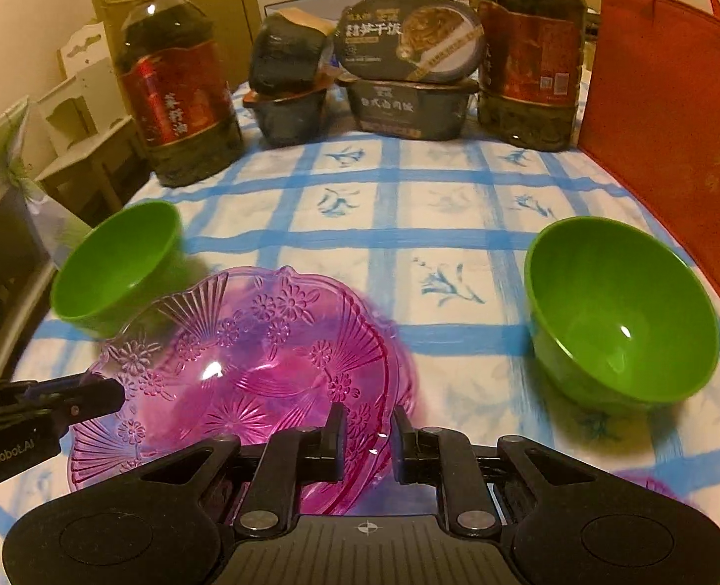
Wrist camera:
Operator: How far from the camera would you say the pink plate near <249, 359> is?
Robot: The depth is 22.1 centimeters.
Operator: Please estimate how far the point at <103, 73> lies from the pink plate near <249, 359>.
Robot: Estimated: 163.4 centimeters.
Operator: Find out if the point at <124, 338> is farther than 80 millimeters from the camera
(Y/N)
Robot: Y
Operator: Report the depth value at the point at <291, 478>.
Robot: Maybe 6.8 centimeters.
